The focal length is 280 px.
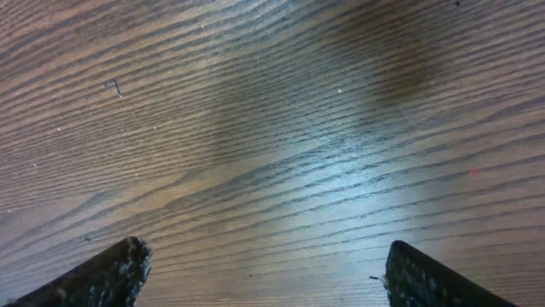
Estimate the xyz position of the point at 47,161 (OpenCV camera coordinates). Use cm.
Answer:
(-14.3, 0.6, 17.5)

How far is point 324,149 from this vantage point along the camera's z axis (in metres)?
0.135

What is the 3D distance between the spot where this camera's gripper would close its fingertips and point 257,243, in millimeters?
88

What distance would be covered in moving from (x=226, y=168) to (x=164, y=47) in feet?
0.220

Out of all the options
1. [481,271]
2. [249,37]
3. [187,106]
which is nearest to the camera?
[249,37]

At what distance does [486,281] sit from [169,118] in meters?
0.202

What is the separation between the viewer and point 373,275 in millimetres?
174

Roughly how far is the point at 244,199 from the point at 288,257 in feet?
0.173

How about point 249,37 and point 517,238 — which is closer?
point 249,37

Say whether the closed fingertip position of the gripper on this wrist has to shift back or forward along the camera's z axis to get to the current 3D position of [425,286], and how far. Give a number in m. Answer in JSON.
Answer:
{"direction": "back", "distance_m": 0.021}

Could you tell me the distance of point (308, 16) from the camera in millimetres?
106

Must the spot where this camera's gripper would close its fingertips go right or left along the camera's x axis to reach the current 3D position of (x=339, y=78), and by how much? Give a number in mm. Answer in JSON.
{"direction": "right", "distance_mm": 29}

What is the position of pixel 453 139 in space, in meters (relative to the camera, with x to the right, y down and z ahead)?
(0.081, -0.006, 0.121)

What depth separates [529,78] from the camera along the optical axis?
0.103 m

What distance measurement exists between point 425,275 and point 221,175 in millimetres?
108

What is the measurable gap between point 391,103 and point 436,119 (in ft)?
0.068

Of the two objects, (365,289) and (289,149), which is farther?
(365,289)

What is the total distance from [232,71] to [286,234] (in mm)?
102

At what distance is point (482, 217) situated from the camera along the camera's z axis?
0.138 m

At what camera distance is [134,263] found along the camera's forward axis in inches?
3.32

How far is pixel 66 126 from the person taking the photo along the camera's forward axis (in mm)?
157

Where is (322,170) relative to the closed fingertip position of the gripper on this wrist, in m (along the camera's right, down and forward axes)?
(0.027, -0.025, 0.046)

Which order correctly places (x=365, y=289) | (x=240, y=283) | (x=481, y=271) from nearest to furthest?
(x=481, y=271) → (x=365, y=289) → (x=240, y=283)

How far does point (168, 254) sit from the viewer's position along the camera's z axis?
203mm

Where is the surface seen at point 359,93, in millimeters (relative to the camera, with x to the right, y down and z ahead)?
(38, -25, 118)

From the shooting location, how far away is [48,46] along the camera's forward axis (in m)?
0.133
